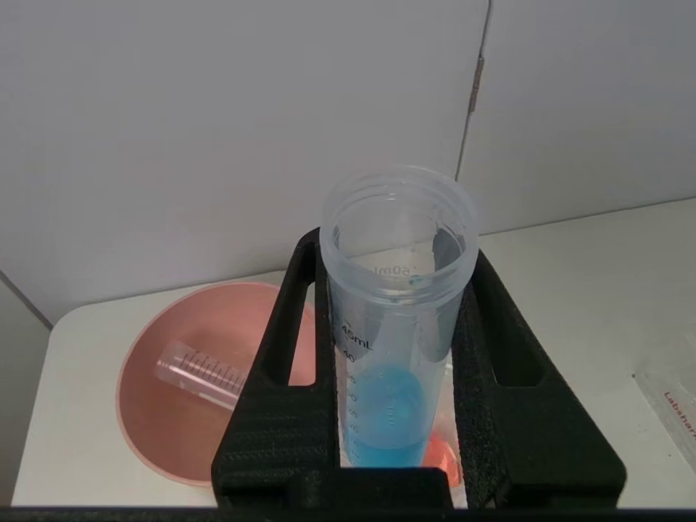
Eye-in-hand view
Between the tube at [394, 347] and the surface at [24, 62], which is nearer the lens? the tube at [394, 347]
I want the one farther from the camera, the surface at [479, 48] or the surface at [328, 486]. the surface at [479, 48]
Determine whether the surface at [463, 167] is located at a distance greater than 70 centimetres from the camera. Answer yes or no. no
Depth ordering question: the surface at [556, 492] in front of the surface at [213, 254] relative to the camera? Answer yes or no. yes
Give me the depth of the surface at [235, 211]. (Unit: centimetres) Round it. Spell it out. forty centimetres
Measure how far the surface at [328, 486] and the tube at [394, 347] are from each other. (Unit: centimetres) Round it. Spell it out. five centimetres
